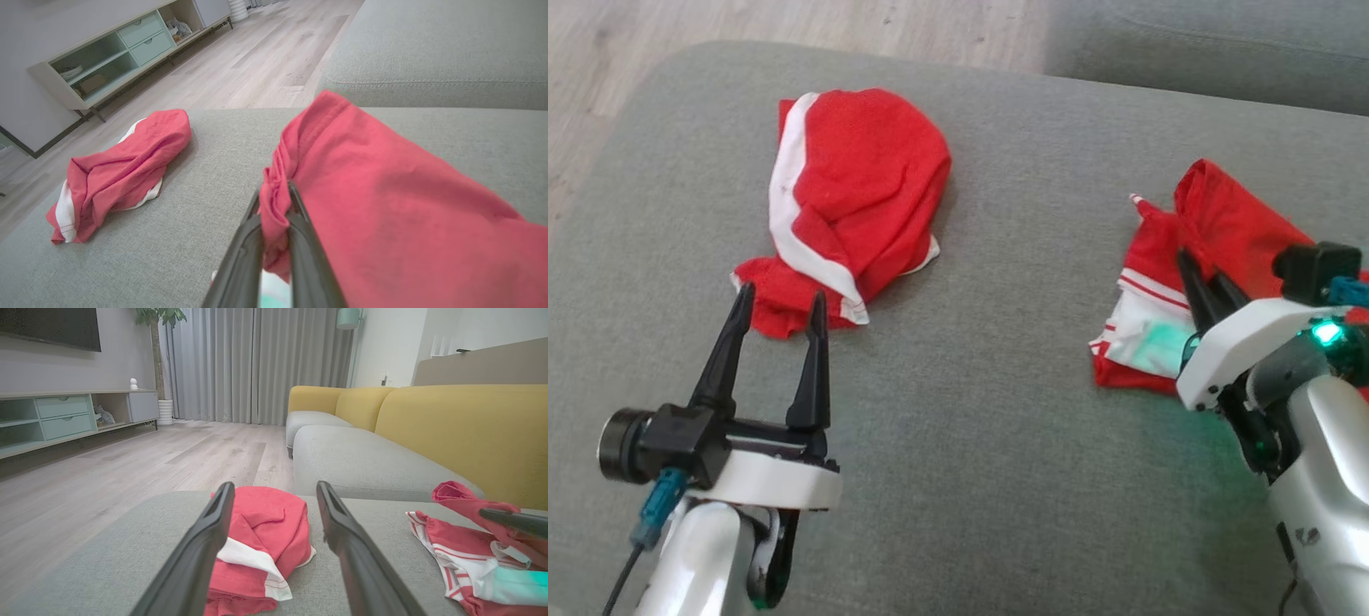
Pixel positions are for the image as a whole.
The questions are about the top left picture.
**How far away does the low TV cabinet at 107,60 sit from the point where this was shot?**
Somewhere near 62.1 inches.

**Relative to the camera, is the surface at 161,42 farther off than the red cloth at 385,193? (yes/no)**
Yes.

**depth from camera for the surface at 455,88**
It's 12.9 inches away.

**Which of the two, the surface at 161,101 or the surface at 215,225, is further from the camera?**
That would be the surface at 161,101.

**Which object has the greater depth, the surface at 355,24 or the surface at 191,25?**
Probably the surface at 191,25.

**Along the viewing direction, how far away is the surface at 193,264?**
7.0 inches, roughly.

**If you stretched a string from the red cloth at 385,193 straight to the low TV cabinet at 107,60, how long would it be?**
That's roughly 85.3 inches.

